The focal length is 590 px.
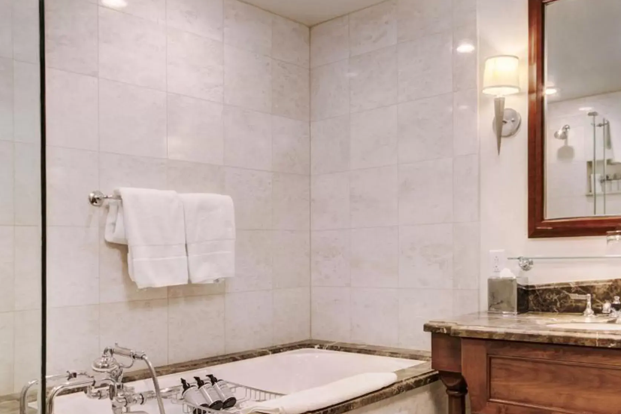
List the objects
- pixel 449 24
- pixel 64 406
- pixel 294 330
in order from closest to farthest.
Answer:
pixel 64 406
pixel 449 24
pixel 294 330

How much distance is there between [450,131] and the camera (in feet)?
8.50

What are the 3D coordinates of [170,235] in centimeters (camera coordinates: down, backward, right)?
(12, -252, -55)

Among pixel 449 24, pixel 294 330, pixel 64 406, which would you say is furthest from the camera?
pixel 294 330

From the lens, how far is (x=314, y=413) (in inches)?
69.0

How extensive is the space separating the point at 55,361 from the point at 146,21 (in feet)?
4.59

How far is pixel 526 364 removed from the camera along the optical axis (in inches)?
68.6

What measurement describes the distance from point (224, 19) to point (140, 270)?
49.3 inches

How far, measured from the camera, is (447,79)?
2.61 metres

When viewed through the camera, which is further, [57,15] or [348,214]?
[348,214]

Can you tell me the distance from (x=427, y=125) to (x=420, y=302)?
2.68 feet

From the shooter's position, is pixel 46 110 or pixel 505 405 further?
pixel 46 110

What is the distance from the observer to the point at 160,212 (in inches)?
98.5

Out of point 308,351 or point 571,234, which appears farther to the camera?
point 308,351

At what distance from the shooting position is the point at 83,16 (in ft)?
8.09

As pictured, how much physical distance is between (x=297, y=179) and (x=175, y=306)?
0.92 metres

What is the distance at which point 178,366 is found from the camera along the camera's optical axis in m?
2.56

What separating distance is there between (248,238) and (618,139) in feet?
5.61

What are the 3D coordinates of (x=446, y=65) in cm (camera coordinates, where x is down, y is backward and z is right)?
(-64, -263, 61)

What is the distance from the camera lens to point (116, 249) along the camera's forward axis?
2.51 m

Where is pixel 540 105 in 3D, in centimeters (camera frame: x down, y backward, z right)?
(-41, -230, 93)

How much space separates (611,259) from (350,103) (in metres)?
1.52

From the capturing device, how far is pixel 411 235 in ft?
8.96
